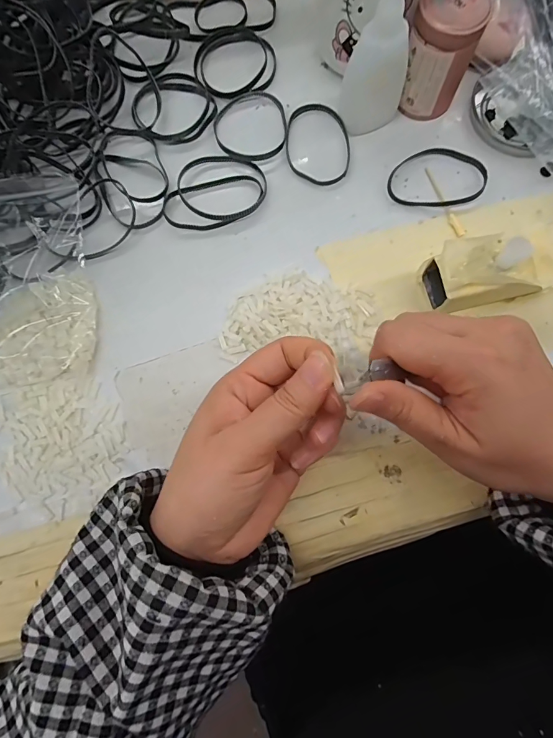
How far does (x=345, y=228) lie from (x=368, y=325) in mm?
76

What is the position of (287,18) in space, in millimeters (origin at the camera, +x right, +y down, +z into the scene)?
(9, -287, 317)

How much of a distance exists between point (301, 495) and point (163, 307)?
0.158 metres

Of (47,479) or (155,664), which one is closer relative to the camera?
(155,664)

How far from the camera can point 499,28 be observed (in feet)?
0.926

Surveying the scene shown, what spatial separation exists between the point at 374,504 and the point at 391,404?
0.314 feet

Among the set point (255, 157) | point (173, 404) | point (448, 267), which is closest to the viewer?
point (448, 267)

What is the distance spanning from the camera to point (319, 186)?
28.6 cm

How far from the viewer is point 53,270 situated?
27.1 centimetres

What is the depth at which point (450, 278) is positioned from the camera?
22.9cm

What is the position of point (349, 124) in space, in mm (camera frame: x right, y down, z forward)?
(55, -183, 289)

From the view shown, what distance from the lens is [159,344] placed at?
26.6 cm

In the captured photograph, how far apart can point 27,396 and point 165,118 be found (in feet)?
0.759

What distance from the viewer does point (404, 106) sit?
0.290m

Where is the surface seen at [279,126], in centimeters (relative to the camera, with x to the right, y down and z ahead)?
(0.3, -18.5, 29.4)

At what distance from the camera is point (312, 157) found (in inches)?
11.41

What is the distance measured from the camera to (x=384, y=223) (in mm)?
279

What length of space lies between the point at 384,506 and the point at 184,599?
13.3 cm

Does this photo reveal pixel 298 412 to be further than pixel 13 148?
No

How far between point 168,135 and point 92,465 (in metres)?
0.249

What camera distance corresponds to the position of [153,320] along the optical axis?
271 millimetres

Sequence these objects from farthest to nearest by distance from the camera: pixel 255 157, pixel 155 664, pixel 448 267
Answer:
pixel 255 157 → pixel 448 267 → pixel 155 664

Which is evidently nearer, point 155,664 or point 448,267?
point 155,664
